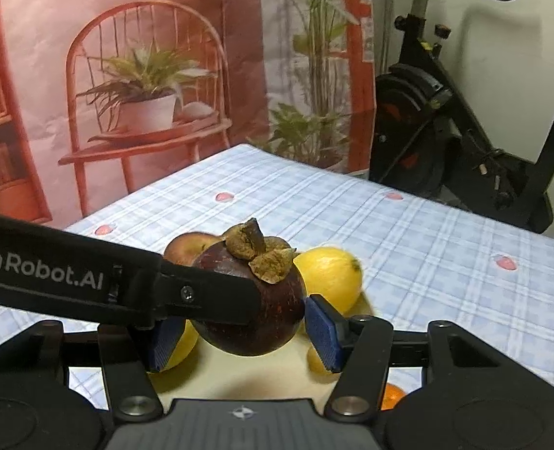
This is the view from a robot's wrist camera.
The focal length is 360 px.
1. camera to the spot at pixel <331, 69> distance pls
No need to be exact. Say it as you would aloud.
thirty-nine inches
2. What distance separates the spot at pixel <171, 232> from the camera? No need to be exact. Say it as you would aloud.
fifteen inches
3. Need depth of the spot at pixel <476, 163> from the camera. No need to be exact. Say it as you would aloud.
thirty inches
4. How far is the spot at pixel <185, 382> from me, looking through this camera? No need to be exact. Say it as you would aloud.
nine inches
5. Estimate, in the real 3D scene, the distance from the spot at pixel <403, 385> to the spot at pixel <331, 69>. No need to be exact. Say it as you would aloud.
thirty-eight inches
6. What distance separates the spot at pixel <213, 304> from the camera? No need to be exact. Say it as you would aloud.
four inches
